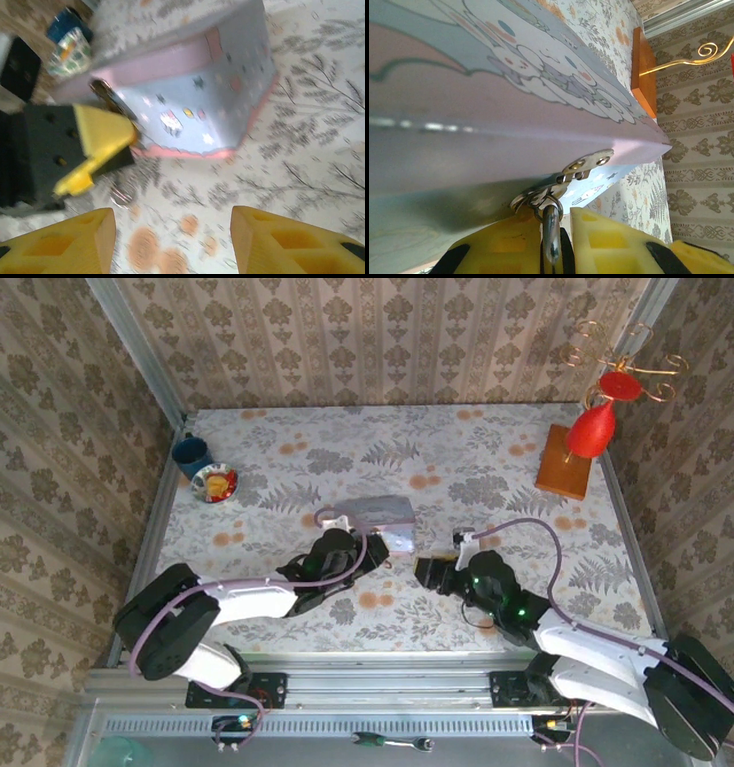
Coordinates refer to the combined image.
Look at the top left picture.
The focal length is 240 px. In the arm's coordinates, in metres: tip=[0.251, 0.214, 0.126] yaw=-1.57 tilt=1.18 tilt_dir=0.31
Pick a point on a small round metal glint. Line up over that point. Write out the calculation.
Small round metal glint: at (120, 196)
Spot straight below the gripper: (271, 254)
Error right in the image ≈ -0.161 m
Error up in the image ≈ 0.080 m
Image right, in the arm's axes = (cos(yaw), sin(yaw)) = (cos(-1.57), sin(-1.57)) = (0.001, -1.000)
Image up, in the arm's axes = (-sin(yaw), cos(yaw)) = (1.000, 0.001)
Move = error right × image right + error up × image up = -0.161 × (0.001, -1.000) + 0.080 × (1.000, 0.001) = (0.080, 0.161) m
Target = tip + move = (0.251, 0.214) + (0.080, 0.161) = (0.331, 0.375) m
Distance to move = √(0.080² + 0.161²) = 0.180 m
Already lined up (within 0.02 m)? 0.180 ≥ 0.02, so no
